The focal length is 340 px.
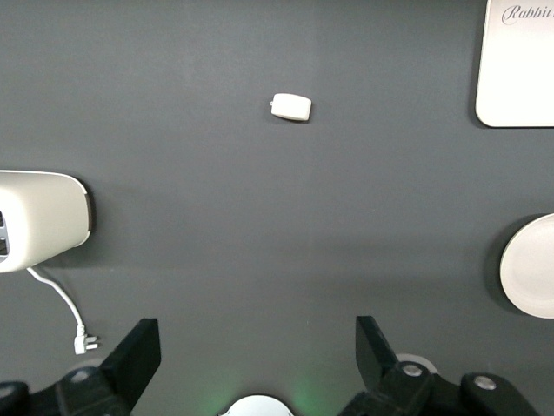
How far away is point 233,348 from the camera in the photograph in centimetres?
66.4

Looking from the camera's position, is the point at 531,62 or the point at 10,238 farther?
the point at 531,62

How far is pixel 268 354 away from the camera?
2.175 ft

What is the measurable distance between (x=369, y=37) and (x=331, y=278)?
0.417 metres

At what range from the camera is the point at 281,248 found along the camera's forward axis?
2.033 feet

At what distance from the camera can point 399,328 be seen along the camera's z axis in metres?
0.638

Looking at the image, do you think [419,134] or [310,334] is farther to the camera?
[310,334]

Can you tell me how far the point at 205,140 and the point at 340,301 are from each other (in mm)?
385

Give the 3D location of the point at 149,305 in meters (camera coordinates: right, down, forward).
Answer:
(-0.249, 0.191, 0.655)

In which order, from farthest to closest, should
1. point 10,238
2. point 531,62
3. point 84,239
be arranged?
1. point 84,239
2. point 531,62
3. point 10,238

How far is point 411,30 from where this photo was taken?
0.538 m

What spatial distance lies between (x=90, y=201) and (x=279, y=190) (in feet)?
1.145

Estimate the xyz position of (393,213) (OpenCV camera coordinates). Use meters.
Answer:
(0.207, 0.010, 0.597)

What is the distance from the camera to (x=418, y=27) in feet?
1.762

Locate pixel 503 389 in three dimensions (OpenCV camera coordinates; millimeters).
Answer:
(64, 51, 93)

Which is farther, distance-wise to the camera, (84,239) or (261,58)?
(84,239)

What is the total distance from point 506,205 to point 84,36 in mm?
779

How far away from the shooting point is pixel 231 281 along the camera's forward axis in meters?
0.637

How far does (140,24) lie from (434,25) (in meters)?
0.478

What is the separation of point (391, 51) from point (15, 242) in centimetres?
63.6

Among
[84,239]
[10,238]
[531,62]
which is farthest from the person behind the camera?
[84,239]

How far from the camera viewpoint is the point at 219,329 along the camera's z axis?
658 mm

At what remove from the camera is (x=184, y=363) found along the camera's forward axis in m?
0.676
